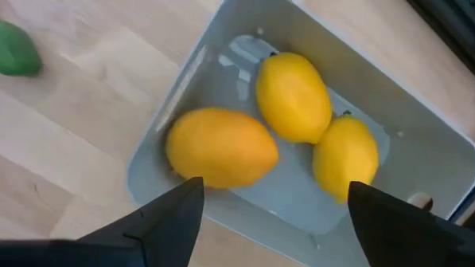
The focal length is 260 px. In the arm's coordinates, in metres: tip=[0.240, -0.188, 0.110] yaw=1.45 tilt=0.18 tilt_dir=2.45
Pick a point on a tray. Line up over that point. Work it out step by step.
Tray: at (430, 151)
Spot straight below the gripper: (260, 151)
Error right in the picture ≈ 0.135 m
Error up in the picture ≈ -0.006 m
Picture right, in the arm's axes = (cos(yaw), sin(yaw)) = (cos(1.45), sin(1.45)) = (0.121, 0.993)
Picture up, in the arm's axes = (-sin(yaw), cos(yaw)) = (-0.993, 0.121)
Move = error right · picture right + error up · picture up = 0.135 · (0.121, 0.993) + (-0.006) · (-0.993, 0.121) = (0.022, 0.133) m
Target = tip + move = (0.240, -0.188) + (0.022, 0.133) = (0.262, -0.055) m
Distance to move = √(0.022² + 0.133²) = 0.135 m
Lined up before moving (within 0.02 m)? 0.135 ≥ 0.02, so no
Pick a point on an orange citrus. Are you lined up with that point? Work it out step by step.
Orange citrus: at (222, 147)
Spot straight below the gripper: (260, 151)
Error right in the picture ≈ -0.027 m
Error up in the picture ≈ 0.003 m
Picture right, in the arm's axes = (cos(yaw), sin(yaw)) = (cos(1.45), sin(1.45)) = (0.121, 0.993)
Picture up, in the arm's axes = (-sin(yaw), cos(yaw)) = (-0.993, 0.121)
Move = error right · picture right + error up · picture up = -0.027 · (0.121, 0.993) + 0.003 · (-0.993, 0.121) = (-0.006, -0.026) m
Target = tip + move = (0.240, -0.188) + (-0.006, -0.026) = (0.234, -0.214) m
Distance to move = √((-0.006)² + (-0.026)²) = 0.027 m
Lined up (within 0.02 m)? 0.027 ≥ 0.02, so no
